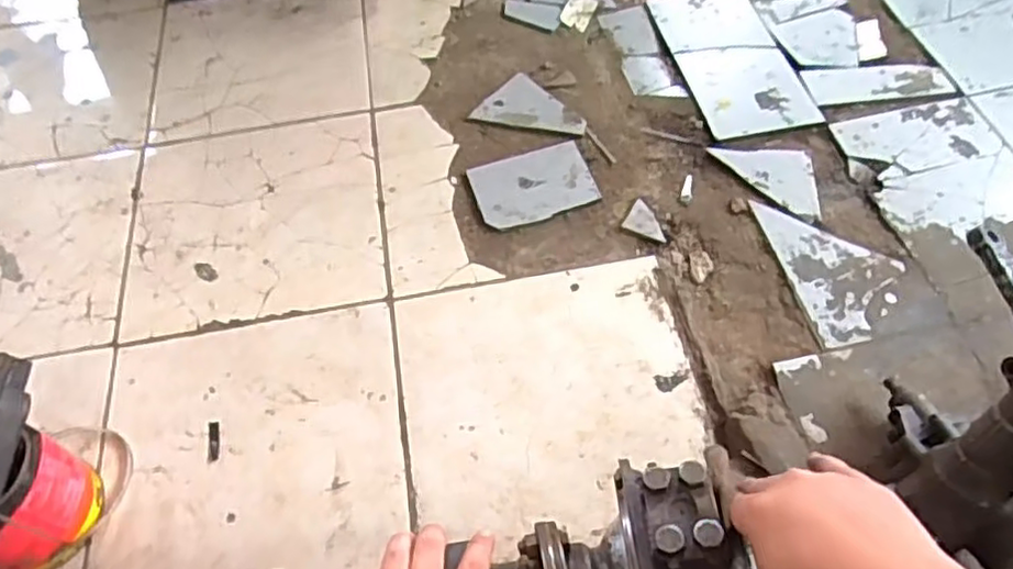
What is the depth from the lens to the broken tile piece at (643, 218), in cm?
109.4
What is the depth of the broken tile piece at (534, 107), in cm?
121.5
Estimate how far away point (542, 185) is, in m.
1.127
